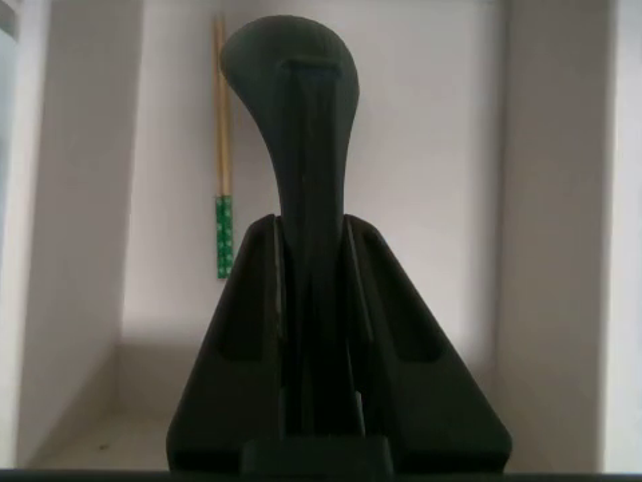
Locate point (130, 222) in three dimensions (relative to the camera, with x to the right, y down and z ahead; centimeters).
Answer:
(-17.5, -1.7, 38.4)

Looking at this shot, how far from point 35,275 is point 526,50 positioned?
0.39 meters

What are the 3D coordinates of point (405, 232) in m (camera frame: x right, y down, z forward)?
(0.072, -0.008, 0.388)

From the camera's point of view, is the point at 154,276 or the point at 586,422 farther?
the point at 154,276

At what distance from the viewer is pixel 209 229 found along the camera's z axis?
1.282ft

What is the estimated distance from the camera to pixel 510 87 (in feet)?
1.25

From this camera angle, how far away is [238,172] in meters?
0.39

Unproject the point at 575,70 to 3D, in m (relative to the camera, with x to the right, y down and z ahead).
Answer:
(0.157, -0.106, 0.286)

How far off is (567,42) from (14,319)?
0.39m

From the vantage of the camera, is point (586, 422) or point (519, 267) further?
point (519, 267)

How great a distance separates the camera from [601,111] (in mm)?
259

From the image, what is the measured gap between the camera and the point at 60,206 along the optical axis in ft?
0.90

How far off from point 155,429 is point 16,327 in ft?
0.53

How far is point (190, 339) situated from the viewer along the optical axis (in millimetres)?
384

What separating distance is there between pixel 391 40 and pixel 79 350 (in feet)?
1.20

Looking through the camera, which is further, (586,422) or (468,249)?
(468,249)

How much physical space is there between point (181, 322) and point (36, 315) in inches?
5.65

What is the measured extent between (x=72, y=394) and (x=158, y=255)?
5.30 inches

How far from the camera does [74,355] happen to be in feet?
0.98

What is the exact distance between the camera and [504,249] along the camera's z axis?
1.246 ft

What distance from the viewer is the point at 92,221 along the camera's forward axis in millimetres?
316
